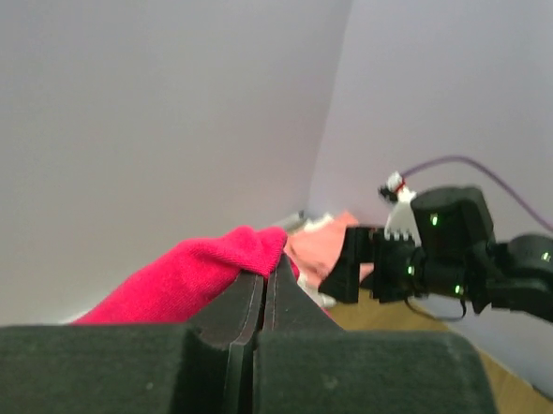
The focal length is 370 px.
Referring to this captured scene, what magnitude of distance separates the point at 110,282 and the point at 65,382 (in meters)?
0.781

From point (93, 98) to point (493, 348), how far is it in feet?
3.092

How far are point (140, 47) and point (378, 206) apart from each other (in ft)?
2.109

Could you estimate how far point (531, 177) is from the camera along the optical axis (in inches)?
26.04

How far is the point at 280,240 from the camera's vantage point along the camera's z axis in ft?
0.416

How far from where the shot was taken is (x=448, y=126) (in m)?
0.743

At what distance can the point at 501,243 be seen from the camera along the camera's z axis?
381 millimetres

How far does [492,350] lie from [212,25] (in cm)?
89.5

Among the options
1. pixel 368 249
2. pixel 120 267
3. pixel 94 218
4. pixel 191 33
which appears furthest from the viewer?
pixel 120 267

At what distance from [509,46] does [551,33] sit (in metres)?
0.060

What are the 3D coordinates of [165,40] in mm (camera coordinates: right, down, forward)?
(-171, -256, 571)

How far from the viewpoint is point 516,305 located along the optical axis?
0.346 metres

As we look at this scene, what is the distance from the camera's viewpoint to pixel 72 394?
0.099 ft

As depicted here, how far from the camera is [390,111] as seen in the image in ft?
2.709

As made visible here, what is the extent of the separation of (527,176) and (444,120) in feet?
0.619

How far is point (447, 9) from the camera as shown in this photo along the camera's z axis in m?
0.680

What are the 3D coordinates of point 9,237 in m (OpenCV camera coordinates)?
(-0.400, 0.046, 0.554)

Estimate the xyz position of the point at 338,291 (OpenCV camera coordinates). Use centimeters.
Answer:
(8.4, 11.4, 49.0)

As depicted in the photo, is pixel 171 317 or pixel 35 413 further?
pixel 171 317

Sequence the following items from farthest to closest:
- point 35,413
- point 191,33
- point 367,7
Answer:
point 367,7 → point 191,33 → point 35,413

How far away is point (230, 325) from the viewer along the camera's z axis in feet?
0.249

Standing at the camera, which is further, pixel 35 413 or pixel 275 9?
pixel 275 9

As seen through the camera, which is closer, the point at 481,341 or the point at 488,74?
the point at 488,74
